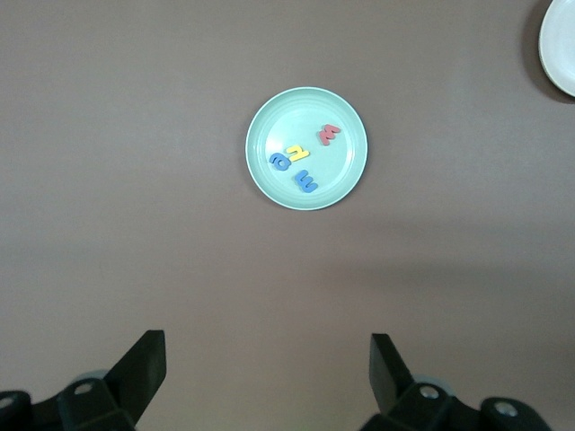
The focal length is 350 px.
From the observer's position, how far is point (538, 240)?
60.9 centimetres

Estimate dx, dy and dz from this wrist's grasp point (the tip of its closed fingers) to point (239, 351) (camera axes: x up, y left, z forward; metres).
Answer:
(-0.184, 0.084, 0.483)

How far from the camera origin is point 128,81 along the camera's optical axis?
0.585m

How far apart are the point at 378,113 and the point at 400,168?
10.0 cm

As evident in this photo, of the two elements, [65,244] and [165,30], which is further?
[65,244]

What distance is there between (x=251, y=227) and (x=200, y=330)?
0.217 meters

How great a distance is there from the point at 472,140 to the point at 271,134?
1.114 ft

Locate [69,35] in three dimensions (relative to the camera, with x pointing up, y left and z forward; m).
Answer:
(0.308, 0.369, 0.577)

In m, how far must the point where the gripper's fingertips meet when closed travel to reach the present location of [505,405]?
0.098

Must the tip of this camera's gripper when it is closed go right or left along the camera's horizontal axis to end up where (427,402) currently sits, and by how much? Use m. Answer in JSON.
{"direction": "right", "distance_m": 0.050}

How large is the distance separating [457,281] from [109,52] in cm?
72.2

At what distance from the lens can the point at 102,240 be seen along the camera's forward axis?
2.045ft

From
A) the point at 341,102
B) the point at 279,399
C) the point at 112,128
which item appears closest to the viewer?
the point at 341,102

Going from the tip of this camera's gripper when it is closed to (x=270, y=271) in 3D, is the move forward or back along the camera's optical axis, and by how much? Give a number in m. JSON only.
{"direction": "forward", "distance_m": 0.461}

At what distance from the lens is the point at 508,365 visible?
0.641 m

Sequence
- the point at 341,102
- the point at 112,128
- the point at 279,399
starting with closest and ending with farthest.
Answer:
the point at 341,102
the point at 112,128
the point at 279,399

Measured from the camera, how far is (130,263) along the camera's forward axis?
2.061 feet

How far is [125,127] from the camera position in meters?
0.595

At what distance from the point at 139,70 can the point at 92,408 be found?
0.607 metres

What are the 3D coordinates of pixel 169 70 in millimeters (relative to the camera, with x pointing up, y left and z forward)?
(250, 203, 581)

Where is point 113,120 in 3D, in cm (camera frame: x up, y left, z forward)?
(16.9, 30.3, 59.4)

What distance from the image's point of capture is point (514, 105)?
57.8cm

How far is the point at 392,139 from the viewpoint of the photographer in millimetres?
589

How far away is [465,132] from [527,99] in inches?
4.47

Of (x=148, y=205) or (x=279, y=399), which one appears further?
(x=279, y=399)

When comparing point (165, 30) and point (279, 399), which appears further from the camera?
point (279, 399)

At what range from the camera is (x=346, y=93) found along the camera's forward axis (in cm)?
58.1
